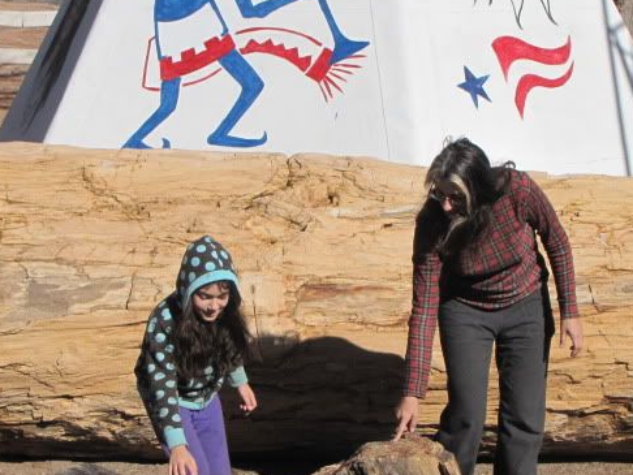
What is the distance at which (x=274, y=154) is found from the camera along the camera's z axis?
5.35 m

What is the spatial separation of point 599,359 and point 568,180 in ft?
2.53

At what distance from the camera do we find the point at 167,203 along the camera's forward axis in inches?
202

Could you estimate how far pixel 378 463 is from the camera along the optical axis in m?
4.11

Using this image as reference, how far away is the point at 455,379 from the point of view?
423 centimetres

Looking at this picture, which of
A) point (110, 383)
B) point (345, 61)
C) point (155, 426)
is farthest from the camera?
point (345, 61)

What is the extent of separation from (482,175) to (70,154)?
76.0 inches

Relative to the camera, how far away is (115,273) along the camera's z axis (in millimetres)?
4765

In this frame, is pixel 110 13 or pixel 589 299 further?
pixel 110 13

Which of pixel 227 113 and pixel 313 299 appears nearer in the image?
pixel 313 299

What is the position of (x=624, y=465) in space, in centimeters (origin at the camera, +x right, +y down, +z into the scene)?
(120, 89, 514)

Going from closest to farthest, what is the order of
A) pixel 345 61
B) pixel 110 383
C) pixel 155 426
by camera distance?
1. pixel 155 426
2. pixel 110 383
3. pixel 345 61

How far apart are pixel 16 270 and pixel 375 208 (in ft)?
4.44

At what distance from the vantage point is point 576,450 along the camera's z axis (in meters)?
5.09

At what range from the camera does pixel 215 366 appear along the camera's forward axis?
3.99 m

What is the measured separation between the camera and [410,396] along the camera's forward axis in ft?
13.6

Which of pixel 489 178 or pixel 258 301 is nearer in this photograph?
pixel 489 178

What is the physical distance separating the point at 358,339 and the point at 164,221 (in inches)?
34.1

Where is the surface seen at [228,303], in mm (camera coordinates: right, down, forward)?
(-259, 196, 3914)

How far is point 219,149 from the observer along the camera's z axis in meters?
7.15

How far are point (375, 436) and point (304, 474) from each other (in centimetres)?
38

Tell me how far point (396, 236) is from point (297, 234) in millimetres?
368

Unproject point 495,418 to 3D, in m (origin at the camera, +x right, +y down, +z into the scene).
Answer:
(0.66, 0.67, 4.89)
